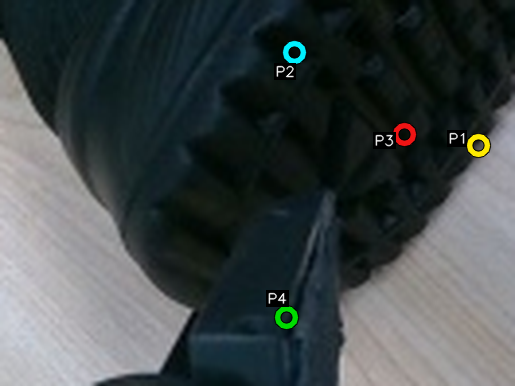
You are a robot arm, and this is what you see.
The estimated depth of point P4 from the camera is 8 cm.
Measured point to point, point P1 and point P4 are 13 cm apart.
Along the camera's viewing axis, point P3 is 16 cm out.
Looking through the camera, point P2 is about 12 cm away.
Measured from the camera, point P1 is 19 cm away.
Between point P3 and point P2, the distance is 4 cm.
